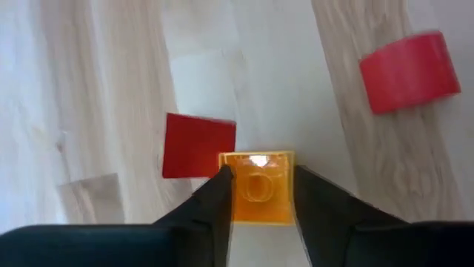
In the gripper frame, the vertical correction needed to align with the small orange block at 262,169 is 0.5 centimeters up.
